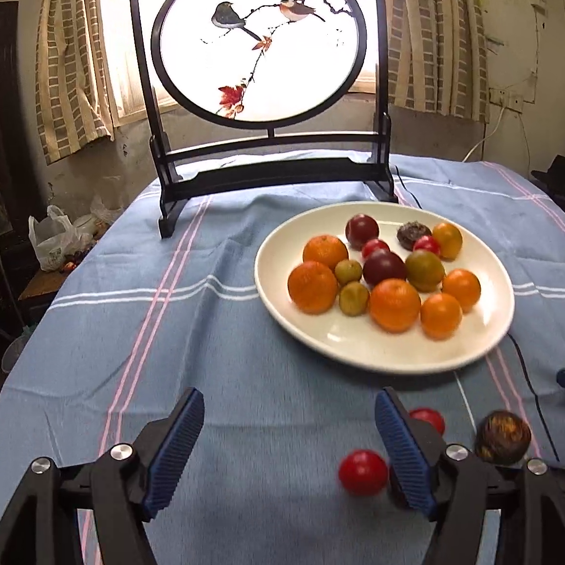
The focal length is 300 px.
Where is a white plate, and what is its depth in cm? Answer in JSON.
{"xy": [353, 341], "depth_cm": 23.6}
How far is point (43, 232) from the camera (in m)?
0.829
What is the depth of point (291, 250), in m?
0.315
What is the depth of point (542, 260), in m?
0.315
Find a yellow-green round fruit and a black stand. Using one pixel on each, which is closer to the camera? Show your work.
Yellow-green round fruit: at (353, 297), depth ≈ 24.6 cm
Black stand: at (321, 169), depth ≈ 42.3 cm
Depths: 24.6 < 42.3
Closer to the camera: yellow-green round fruit
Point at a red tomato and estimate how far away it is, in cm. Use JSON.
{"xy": [361, 470], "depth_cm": 14.8}
